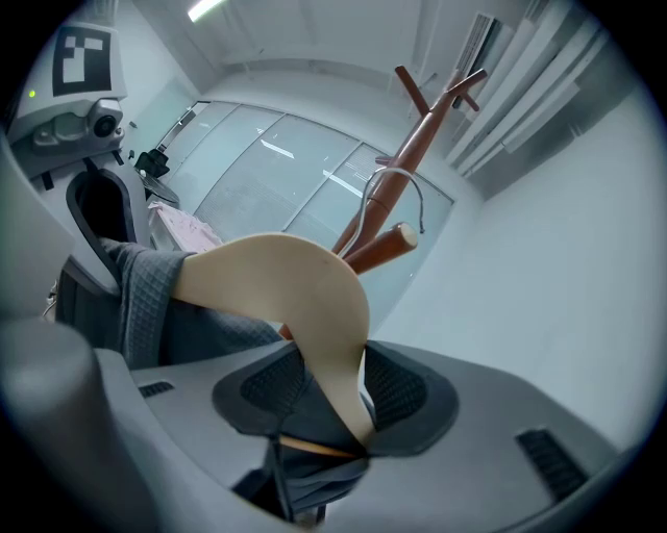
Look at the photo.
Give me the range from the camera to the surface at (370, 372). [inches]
~3.2 in

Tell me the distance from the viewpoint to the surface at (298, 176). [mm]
~1024 mm

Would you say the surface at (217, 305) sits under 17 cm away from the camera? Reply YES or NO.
YES

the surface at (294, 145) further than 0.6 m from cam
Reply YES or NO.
YES

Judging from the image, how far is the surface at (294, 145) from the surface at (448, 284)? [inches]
~59.0 in

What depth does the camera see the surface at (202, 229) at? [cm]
~77.4 cm

